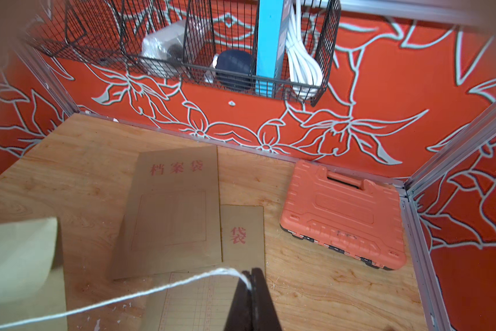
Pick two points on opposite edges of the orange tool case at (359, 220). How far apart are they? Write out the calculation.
Physical size ≈ 26.5 cm
Edge pixels: (286, 198), (402, 233)
Size in pixels = sqrt((402 - 286)^2 + (233 - 198)^2) = 121 px
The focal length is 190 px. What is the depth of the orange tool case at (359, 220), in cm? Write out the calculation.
Distance from the camera = focal length * physical size / size in pixels = 190 * 26.5 / 121 = 41.6 cm
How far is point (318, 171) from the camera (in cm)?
52.0
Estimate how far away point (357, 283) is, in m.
0.42
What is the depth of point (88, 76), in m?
0.61
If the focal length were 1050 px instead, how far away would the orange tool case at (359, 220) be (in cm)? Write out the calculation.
Distance from the camera = focal length * physical size / size in pixels = 1050 * 26.5 / 121 = 230.0 cm
